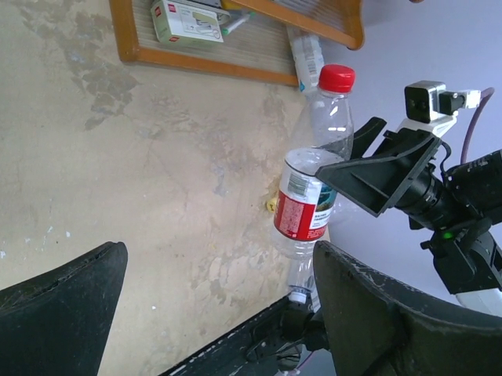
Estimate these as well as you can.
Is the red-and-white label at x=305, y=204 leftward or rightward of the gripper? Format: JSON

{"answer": "right"}

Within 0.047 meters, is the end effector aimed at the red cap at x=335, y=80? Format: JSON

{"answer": false}

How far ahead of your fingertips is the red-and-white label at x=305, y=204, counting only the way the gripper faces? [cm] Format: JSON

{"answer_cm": 15.1}

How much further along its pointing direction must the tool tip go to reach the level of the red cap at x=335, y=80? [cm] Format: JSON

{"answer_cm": 19.5}

